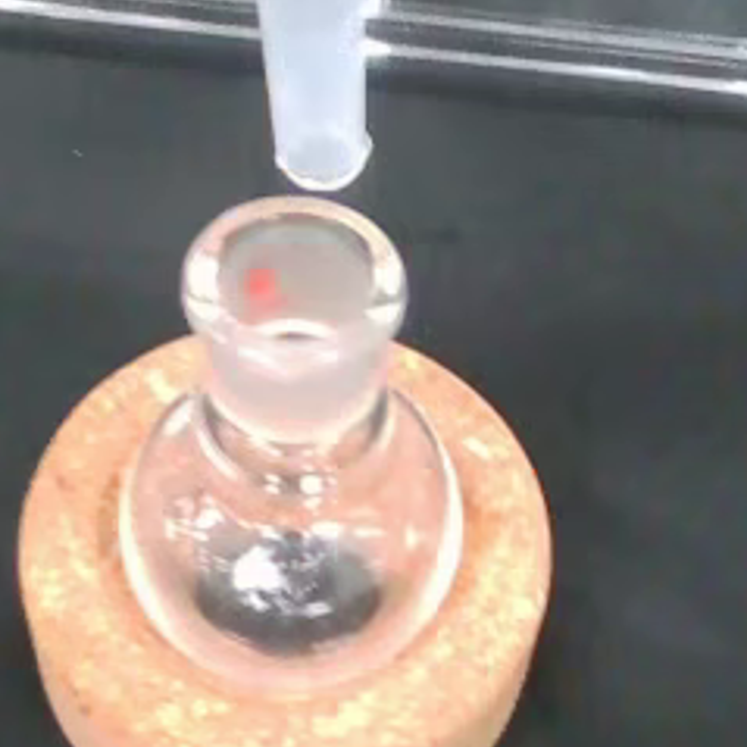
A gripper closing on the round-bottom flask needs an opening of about 4.2 centimeters.
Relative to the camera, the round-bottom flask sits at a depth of 25.6 centimeters.
